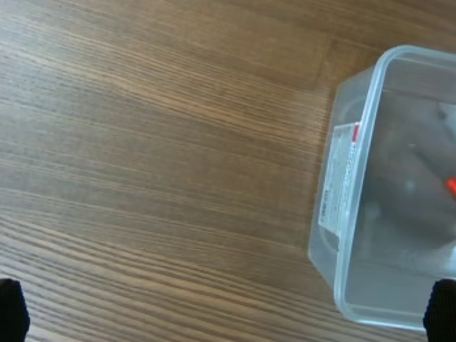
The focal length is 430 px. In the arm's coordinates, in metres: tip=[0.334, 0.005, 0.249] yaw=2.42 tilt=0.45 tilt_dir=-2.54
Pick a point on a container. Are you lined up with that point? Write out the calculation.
Container: pixel (396, 240)
Spot straight below the gripper: (191, 185)
Gap right in the image ≈ 0.184 m
Gap up in the image ≈ -0.050 m
Image right, in the arm's axes = (cos(yaw), sin(yaw)) = (cos(2.42), sin(2.42)) = (-0.751, 0.661)
Image up, in the arm's axes = (-sin(yaw), cos(yaw)) = (-0.661, -0.751)
Move = gap right × image right + gap up × image up = 0.184 × (-0.751, 0.661) + (-0.050) × (-0.661, -0.751) = (-0.105, 0.159) m
Goal = tip + move = (0.334, 0.005) + (-0.105, 0.159) = (0.229, 0.164) m
Length of the move = √((-0.105)² + 0.159²) = 0.191 m
Lined up (within 0.02 m)? 0.191 ≥ 0.02, so no
